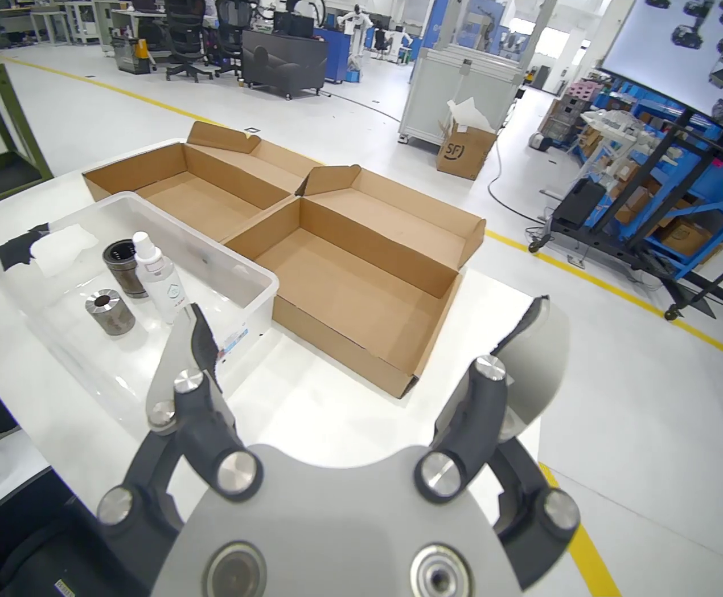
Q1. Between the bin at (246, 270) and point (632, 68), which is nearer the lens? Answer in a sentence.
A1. In the comparison between point (632, 68) and the bin at (246, 270), the closer to the camera is the bin at (246, 270).

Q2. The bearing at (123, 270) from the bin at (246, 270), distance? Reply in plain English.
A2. Straight-line distance, the bearing at (123, 270) to the bin at (246, 270): 16.4 centimetres.

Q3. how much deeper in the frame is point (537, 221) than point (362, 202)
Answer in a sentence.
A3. From the viewpoint, point (537, 221) is farther than point (362, 202) by approximately 146.2 centimetres.

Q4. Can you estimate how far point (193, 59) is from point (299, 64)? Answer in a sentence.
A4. Between point (299, 64) and point (193, 59), the distance is 141.9 centimetres.

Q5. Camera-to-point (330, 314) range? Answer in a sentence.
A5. In camera coordinates, point (330, 314) has a depth of 42.5 centimetres.

